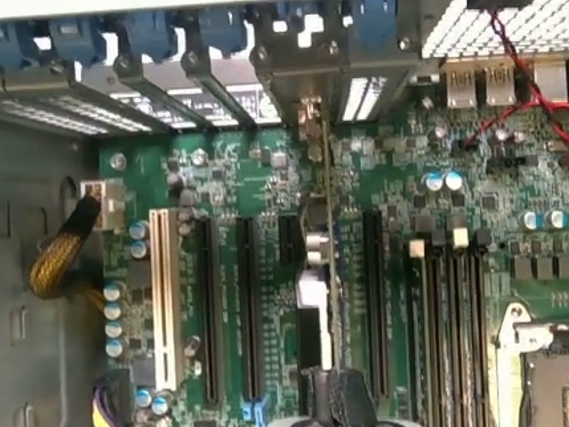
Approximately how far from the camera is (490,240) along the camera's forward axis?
0.235 meters

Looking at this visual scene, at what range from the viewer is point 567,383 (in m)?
0.249

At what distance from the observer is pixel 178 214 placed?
0.258 meters

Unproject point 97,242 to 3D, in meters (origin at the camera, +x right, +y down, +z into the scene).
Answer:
(-0.094, 0.014, 0.264)

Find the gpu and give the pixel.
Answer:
[321, 264]

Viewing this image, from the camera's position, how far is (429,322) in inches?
9.74

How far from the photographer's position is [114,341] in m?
0.260

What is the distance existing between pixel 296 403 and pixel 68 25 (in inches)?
7.84

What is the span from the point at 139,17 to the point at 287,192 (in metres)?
0.135

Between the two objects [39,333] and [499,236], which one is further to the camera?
[499,236]

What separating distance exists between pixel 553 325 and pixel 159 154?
208mm

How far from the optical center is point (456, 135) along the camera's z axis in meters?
0.253

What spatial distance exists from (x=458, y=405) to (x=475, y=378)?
0.050 ft

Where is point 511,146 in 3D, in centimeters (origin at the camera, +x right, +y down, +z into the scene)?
(11.0, -3.3, 25.0)

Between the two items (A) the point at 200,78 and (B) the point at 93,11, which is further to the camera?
(A) the point at 200,78

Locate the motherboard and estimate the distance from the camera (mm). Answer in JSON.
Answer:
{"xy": [509, 198], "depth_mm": 251}

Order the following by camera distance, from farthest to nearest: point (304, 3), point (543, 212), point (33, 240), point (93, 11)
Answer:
point (543, 212) > point (33, 240) > point (304, 3) > point (93, 11)

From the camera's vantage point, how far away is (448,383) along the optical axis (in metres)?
0.253

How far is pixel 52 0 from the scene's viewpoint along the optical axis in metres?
0.110
